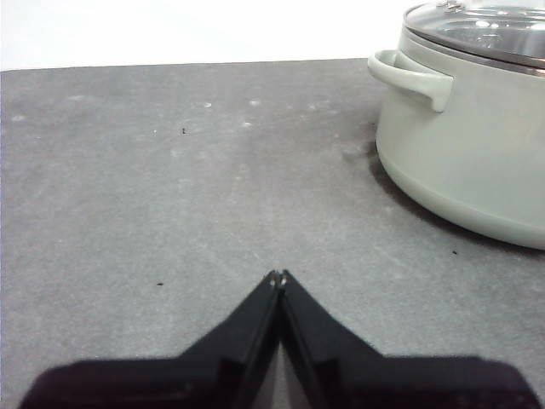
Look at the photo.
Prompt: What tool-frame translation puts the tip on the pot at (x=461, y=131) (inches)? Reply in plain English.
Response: 4.9 inches to the right, 1.0 inches up and 5.9 inches forward from the fingertips.

